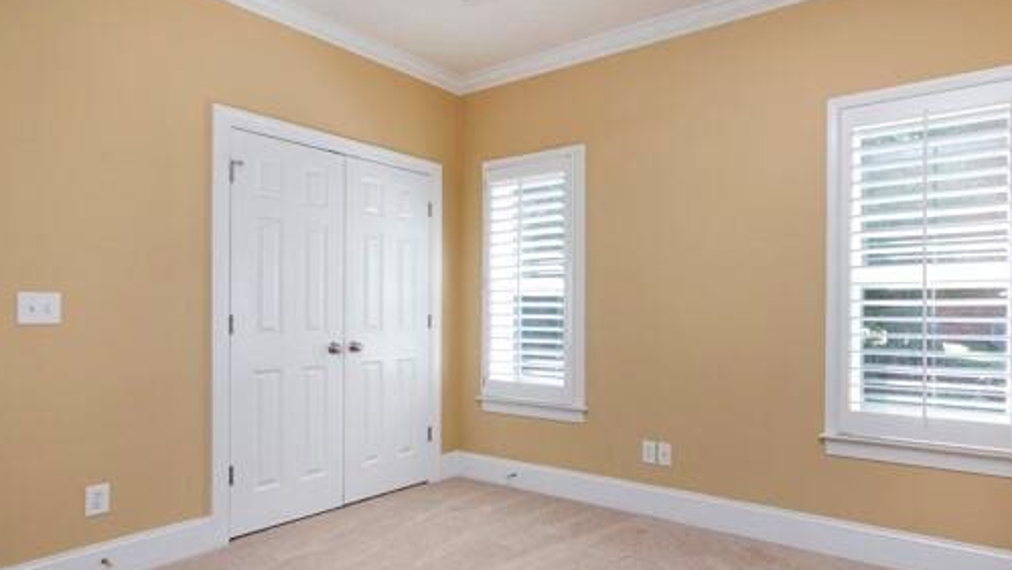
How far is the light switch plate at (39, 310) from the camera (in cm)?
260.7
